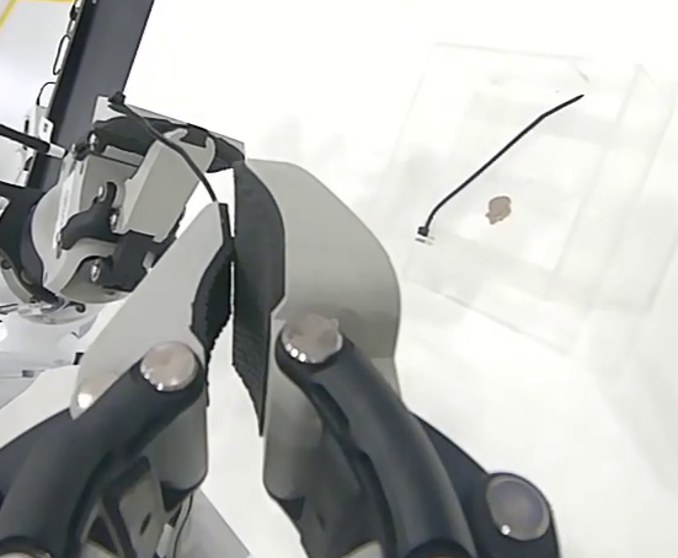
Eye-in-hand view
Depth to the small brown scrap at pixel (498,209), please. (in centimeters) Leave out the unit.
29.8
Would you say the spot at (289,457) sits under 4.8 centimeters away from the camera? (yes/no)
no
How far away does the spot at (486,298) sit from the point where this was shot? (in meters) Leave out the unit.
0.298
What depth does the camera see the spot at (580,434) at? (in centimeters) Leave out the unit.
26.6
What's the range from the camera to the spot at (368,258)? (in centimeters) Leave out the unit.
10.2
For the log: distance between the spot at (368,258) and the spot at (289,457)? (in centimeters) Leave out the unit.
3.3
